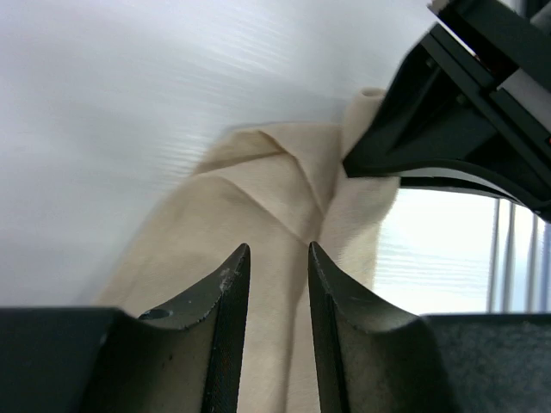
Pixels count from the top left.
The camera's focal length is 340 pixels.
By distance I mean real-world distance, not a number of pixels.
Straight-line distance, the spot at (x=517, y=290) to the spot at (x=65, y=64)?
34.9 centimeters.
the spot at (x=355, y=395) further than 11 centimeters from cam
No.
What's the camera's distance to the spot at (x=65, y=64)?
15.7 centimeters.
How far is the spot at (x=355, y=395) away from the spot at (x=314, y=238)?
14.3 centimeters.
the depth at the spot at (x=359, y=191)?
18.7 centimeters.
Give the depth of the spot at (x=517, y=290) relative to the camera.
27.6 centimeters.
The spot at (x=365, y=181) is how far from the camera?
18.7 centimeters.
